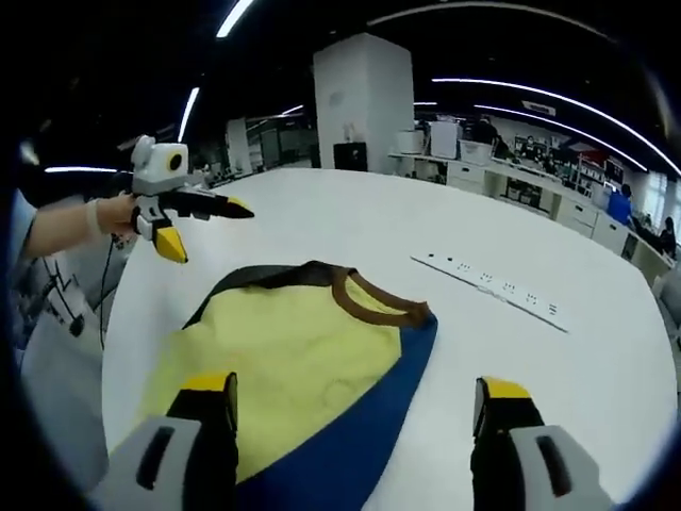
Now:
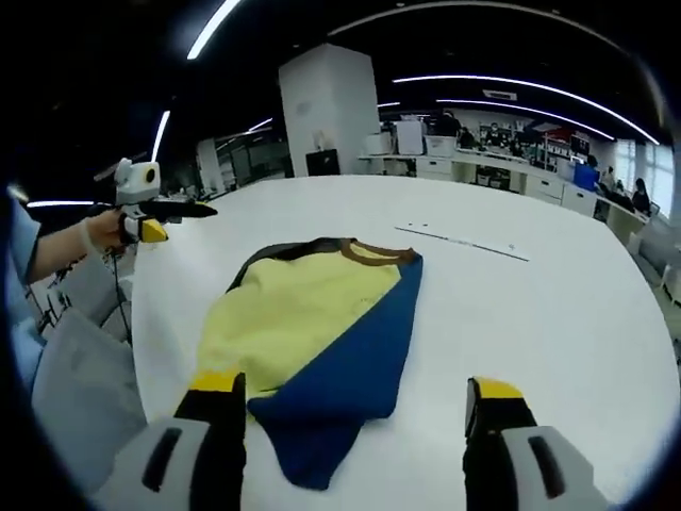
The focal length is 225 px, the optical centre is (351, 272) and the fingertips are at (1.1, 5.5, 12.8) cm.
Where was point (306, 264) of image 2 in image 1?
[285, 303]
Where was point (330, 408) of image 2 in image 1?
out of view
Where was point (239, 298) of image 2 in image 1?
[192, 343]
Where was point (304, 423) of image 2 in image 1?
out of view
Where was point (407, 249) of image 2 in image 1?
[419, 303]
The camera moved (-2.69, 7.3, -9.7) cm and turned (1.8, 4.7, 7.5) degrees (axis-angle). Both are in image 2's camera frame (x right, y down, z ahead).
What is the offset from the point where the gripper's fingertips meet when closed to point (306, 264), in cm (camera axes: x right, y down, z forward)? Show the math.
Same point in image 1: (285, 303)
Lens distortion: small
Without the rotation = (285, 303) rotated by (-1.8, -4.7, -7.5) degrees = (269, 321)
Parallax in y = 321 - 264 = 57 px
Pixels from centre = 321 - 272 = 49 px
Depth = (focal length * move down - pixels from centre * move ahead) / parallax = (225 * 7.3 - 49 * (-9.7)) / 57 = (1642.5 - (-475.3)) / 57 = 2117.8 / 57 = 37.2 cm
Right of the camera = (x - centre x) * depth / focal length = (306 - 351) * 37.2 / 225 = -7.4 cm
Down from the camera = (y - centre y) * depth / focal length = (264 - 272) * 37.2 / 225 = -1.3 cm
From the fingertips = (right, down, depth) - fingertips = (-7.4, -1.3, 37.2) - (1.1, 5.5, 12.8) = (-8.5, -6.8, 24.4) cm
Would closing now pinch that exact spot? no
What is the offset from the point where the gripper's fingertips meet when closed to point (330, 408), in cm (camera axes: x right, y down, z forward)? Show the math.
Same point in image 1: out of view, so can't triangulate
Estimated depth: about 14.4 cm
Right of the camera: about -1.5 cm
Down from the camera: about 10.0 cm
From the fingertips = (right, down, depth) - fingertips = (-1.5, 10.0, 14.4) - (1.1, 5.5, 12.8) = (-2.6, 4.5, 1.6) cm
Would closing now pinch that exact spot? no
